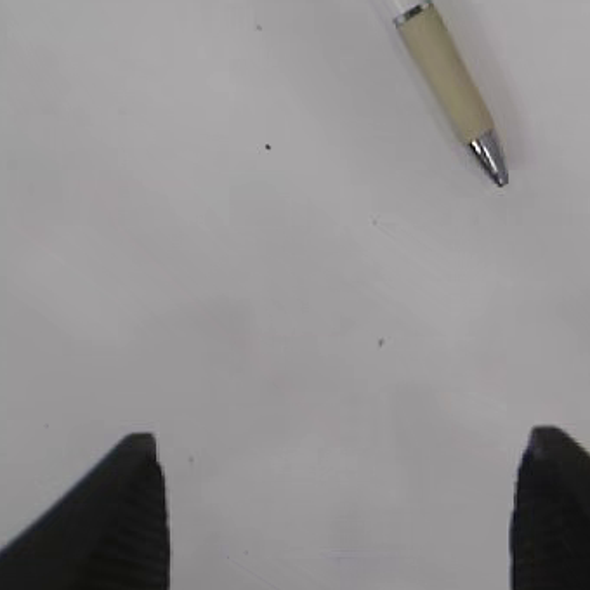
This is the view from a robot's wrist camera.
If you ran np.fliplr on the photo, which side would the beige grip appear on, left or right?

Left

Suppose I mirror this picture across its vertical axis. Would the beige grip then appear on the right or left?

Left

